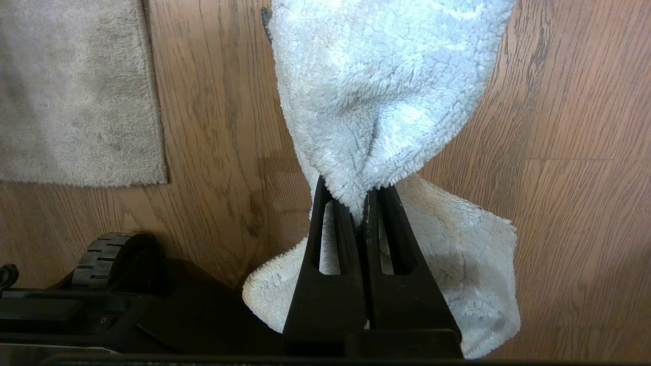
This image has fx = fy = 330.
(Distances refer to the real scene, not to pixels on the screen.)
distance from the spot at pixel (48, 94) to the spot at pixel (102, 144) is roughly 9.7 cm
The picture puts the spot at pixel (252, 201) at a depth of 51.1 cm.
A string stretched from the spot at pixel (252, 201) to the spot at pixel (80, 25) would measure 32.0 cm.
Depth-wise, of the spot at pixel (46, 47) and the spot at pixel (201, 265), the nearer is the spot at pixel (46, 47).
